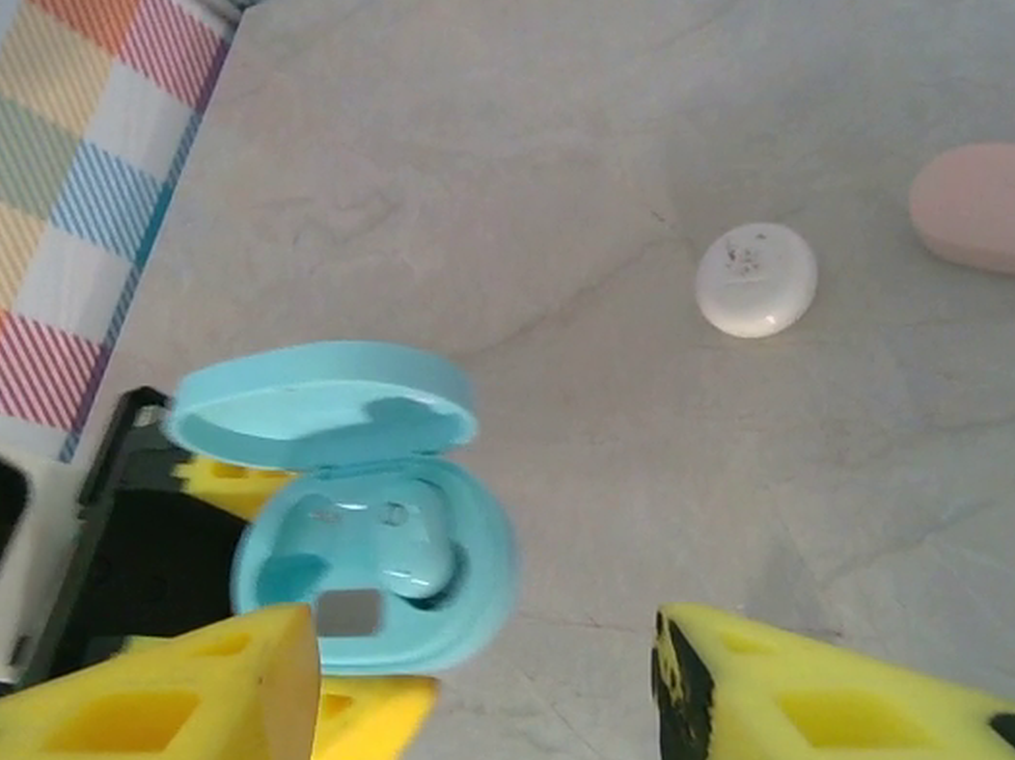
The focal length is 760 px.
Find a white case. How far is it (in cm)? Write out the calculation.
Location: (755, 278)
Edge pixels: (712, 324), (799, 237)
Size in the image = √((799 - 712)² + (324 - 237)²) = 123 px
Actual size ≈ 4.9 cm
Depth = focal length × actual size / size in the image = 760 × 4.9 / 123 = 30.3 cm
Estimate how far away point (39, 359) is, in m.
0.69
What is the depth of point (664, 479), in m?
0.33
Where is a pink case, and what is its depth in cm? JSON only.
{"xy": [1002, 211], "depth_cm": 25.6}
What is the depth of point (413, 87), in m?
0.53
